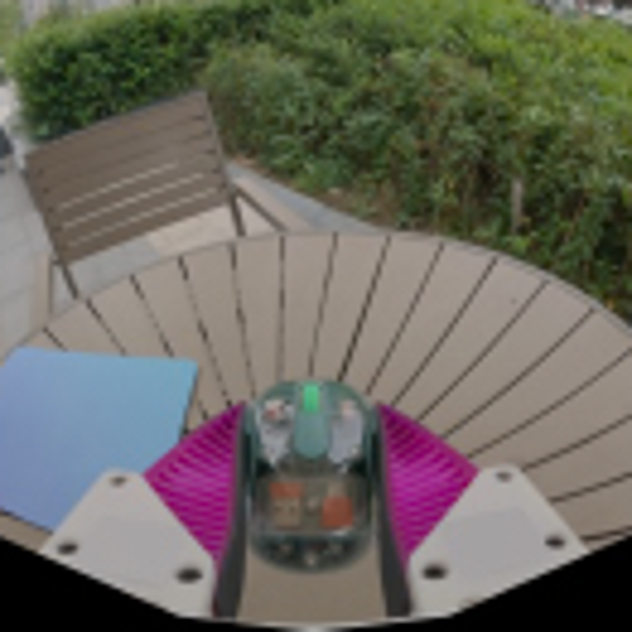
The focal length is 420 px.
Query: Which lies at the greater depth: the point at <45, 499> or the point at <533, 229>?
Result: the point at <533, 229>
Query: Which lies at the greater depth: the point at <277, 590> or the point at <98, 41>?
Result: the point at <98, 41>
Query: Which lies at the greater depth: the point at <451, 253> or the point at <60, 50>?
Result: the point at <60, 50>
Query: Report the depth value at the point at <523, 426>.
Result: 330 mm
